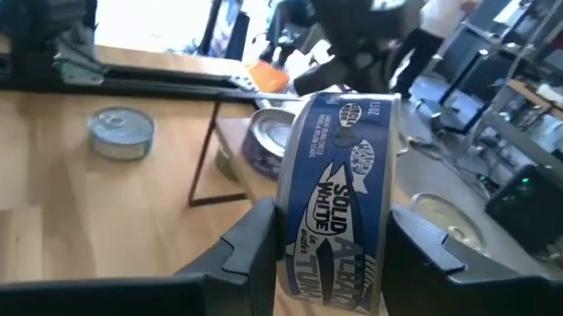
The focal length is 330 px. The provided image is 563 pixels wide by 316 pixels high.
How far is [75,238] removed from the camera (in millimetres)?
362

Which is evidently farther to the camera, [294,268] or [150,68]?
[150,68]

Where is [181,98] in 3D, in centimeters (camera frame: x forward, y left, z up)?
(62.7, 18.9, 11.2)

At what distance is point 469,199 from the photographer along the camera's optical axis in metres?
2.577

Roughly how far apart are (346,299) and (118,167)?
43.3 centimetres

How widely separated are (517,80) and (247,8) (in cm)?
240.9

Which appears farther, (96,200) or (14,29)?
(14,29)

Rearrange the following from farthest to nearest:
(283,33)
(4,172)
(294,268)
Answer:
(283,33) → (4,172) → (294,268)

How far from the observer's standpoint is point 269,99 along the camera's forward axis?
708 mm

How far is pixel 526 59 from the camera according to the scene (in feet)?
8.857

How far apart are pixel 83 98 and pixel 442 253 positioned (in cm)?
59.0

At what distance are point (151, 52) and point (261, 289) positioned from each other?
28.63 inches

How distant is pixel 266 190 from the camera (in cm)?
31.2

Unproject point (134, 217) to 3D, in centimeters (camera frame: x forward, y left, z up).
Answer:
(40.8, 17.9, -7.2)

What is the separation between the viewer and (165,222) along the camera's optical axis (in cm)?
41.8

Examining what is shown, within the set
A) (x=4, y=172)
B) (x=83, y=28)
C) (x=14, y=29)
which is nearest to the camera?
(x=4, y=172)

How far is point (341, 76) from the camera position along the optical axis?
326 mm

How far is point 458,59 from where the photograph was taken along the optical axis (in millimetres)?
3627

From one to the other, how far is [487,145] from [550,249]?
104.6cm

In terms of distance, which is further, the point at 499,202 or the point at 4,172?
the point at 499,202

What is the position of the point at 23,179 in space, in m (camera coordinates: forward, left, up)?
(0.392, 0.299, -0.024)

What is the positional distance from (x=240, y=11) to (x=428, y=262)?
100.24 inches

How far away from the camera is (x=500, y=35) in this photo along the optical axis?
2.907 metres
